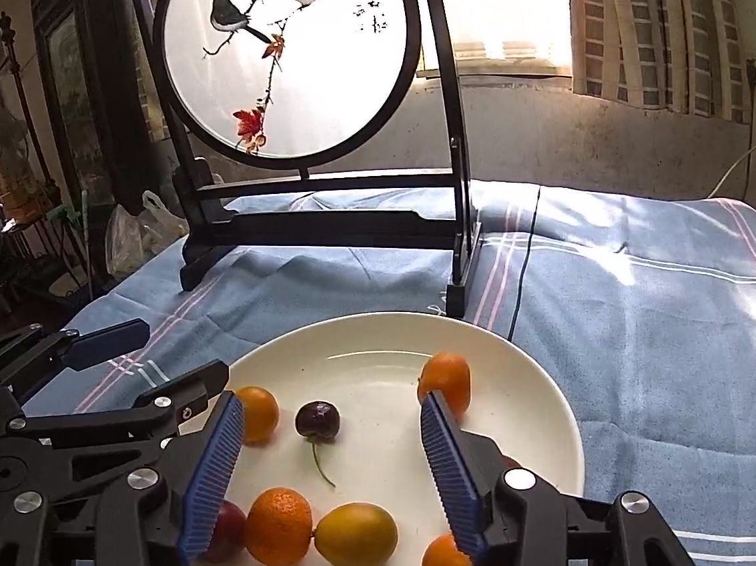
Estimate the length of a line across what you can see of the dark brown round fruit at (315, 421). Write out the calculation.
Actual size ≈ 2.9 cm
Edges: (295, 421), (339, 421)
Apparent size = 339 - 295 = 44 px
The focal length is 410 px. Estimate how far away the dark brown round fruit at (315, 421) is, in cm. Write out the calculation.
Distance = focal length * actual size / apparent size = 410 * 2.9 / 44 = 27.0 cm
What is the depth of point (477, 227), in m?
0.45
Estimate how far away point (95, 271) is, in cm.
168.7
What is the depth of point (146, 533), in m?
0.06
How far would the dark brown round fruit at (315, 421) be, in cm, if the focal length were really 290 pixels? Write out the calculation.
Distance = focal length * actual size / apparent size = 290 * 2.9 / 44 = 19.1 cm
